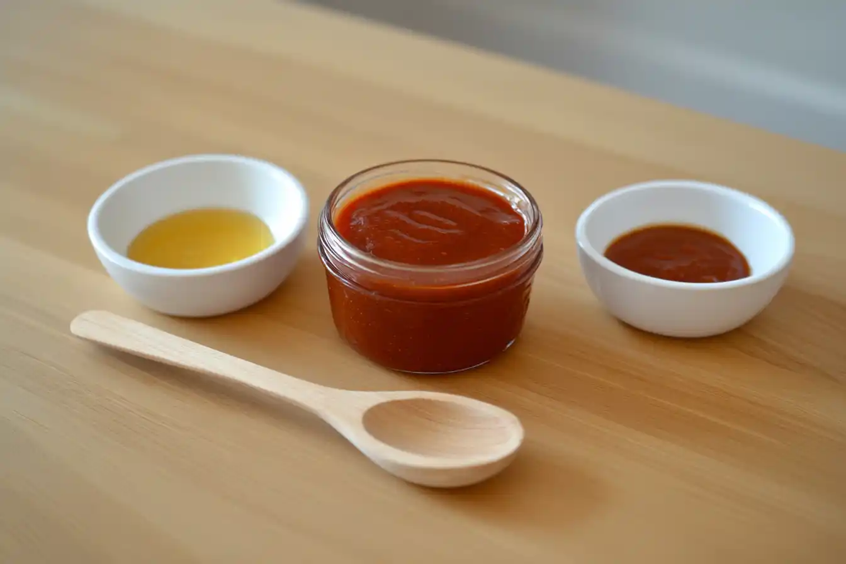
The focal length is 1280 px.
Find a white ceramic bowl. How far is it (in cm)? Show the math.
Pixel: (199, 194)
Edge pixels: (91, 241), (306, 219)
Size in pixels = √((306 − 91)² + (241 − 219)²) = 216 px
True size ≈ 8.6 cm
Distance from the camera = focal length × true size / size in pixels = 1280 × 8.6 / 216 = 51.0 cm
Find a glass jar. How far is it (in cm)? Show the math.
Pixel: (430, 293)
Edge pixels: (327, 282), (531, 282)
Size in pixels = 531 − 327 = 204 px
True size ≈ 7.3 cm
Distance from the camera = focal length × true size / size in pixels = 1280 × 7.3 / 204 = 45.8 cm
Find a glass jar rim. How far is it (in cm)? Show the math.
Pixel: (434, 269)
Edge pixels: (321, 218), (541, 225)
Size in pixels = √((541 − 321)² + (225 − 218)²) = 220 px
True size ≈ 7.8 cm
Distance from the camera = focal length × true size / size in pixels = 1280 × 7.8 / 220 = 45.4 cm
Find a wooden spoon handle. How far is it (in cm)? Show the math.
Pixel: (194, 357)
Edge pixels: (75, 319), (324, 400)
Size in pixels = √((324 − 75)² + (400 − 319)²) = 262 px
True size ≈ 9.4 cm
Distance from the camera = focal length × true size / size in pixels = 1280 × 9.4 / 262 = 45.9 cm
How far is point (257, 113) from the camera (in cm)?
62.9
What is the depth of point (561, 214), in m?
0.554
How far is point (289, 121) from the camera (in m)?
0.621
